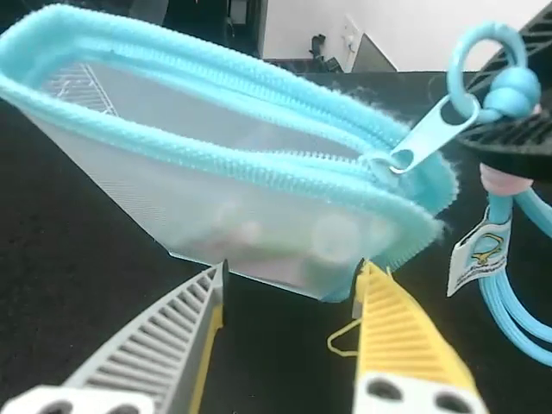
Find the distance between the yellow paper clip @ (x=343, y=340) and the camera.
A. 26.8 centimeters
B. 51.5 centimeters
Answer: A
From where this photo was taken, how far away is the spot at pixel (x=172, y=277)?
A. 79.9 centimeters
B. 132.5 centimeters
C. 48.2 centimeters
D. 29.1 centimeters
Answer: D
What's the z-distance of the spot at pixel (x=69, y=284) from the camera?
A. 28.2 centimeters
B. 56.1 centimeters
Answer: A
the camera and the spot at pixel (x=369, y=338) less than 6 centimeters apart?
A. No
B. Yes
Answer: A
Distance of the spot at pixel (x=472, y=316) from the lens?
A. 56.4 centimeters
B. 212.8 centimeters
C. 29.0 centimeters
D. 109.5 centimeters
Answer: C
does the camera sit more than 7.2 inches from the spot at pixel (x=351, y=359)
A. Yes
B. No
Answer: A
